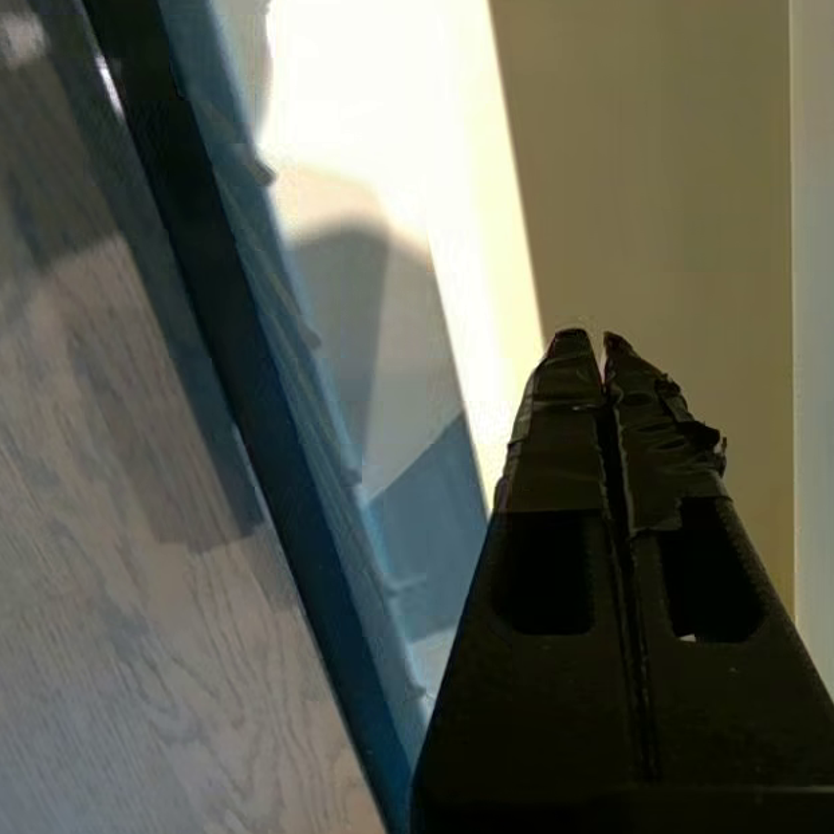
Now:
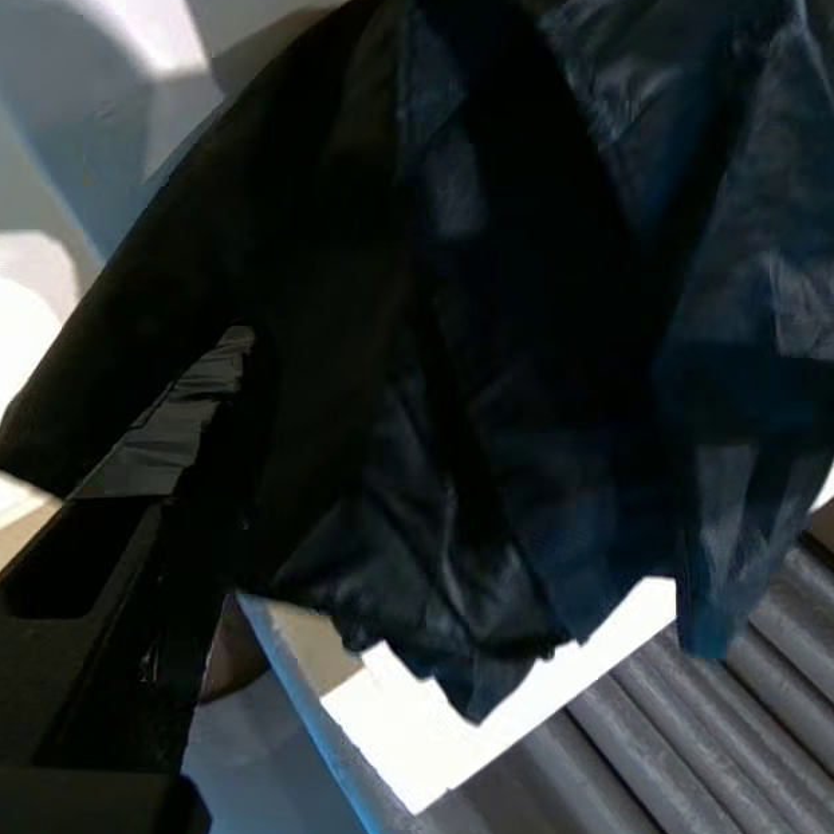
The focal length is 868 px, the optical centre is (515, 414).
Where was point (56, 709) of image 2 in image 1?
on the gripper
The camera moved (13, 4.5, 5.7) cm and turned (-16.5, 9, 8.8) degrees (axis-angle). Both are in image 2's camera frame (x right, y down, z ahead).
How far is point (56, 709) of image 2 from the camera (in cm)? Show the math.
In image 1: it moves with the camera, so can't triangulate
Estimated depth ≈ 6.5 cm
